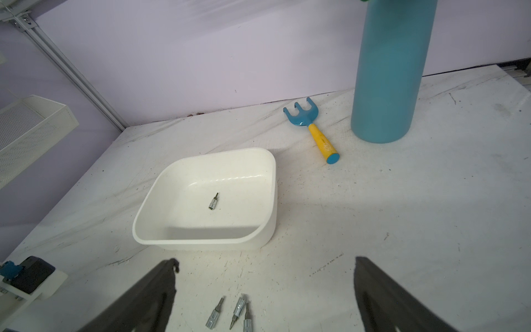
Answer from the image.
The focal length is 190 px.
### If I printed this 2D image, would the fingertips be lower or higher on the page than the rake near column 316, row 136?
Lower.

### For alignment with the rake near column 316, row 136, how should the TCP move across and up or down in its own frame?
4.2 in right, then 1.5 in down.

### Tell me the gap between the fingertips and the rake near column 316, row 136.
Approximately 12.6 in.

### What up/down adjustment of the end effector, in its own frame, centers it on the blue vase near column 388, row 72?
3.0 in up.

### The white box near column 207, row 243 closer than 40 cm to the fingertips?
Yes.

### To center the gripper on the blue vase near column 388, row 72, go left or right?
Right.

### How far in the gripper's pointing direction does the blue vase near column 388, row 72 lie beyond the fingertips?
Approximately 8.9 in.

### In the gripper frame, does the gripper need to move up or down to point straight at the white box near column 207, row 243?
Down.

